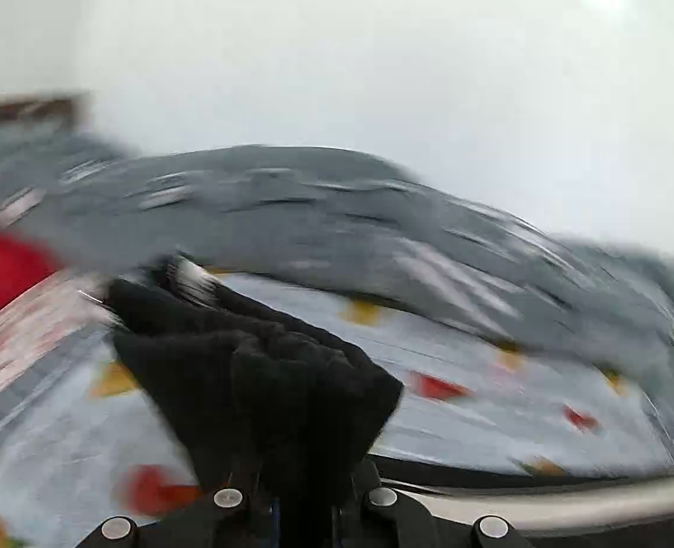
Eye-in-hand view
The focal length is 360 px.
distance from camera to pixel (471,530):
6.2 centimetres.
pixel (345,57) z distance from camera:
69.7 centimetres.
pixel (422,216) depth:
52.3 centimetres.
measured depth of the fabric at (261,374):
10.8 centimetres.
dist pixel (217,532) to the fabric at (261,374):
5.4 centimetres.
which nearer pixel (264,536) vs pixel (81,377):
Pixel (264,536).
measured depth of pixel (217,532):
6.0 centimetres.
